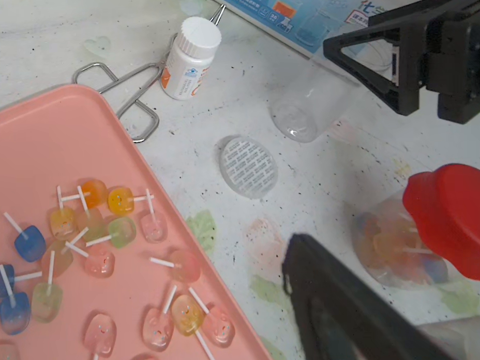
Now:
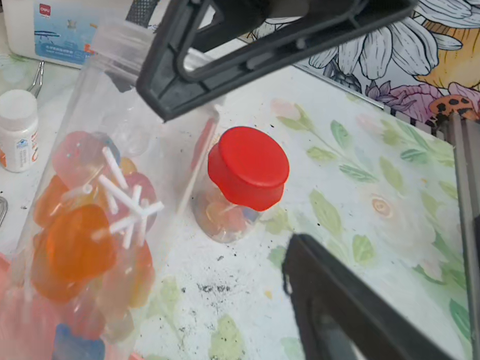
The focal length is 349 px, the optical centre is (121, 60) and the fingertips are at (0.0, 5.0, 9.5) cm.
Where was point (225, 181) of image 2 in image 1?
[427, 219]
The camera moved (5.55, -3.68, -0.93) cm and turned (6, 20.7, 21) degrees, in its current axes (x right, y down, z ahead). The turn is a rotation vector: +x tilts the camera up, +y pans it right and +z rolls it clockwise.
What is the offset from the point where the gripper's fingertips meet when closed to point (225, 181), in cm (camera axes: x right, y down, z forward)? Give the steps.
Match in image 1: (427, 219)
Lens distortion: small
Without the rotation = (427, 219) rotated by (-6, -20.7, -21) degrees = (292, 144)
Shift in x = 292 − 225 = 67 px
Pixels from centre = 292 − 121 = 171 px
Depth = (focal length × move right − pixels from centre × move ahead) / shift = (349 × 5.55 − 171 × (-0.93)) / 67 = (1936.95 − (-159.03)) / 67 = 2095.98 / 67 = 31.3 cm
Right of the camera ≈ 9.3 cm
Down from the camera ≈ 10.2 cm
Offset = (right, down, depth) − fingertips = (9.3, 10.2, 31.3) − (0.0, 5.0, 9.5) = (9.3, 5.2, 21.8) cm
Would the fingertips close on that exact spot? no
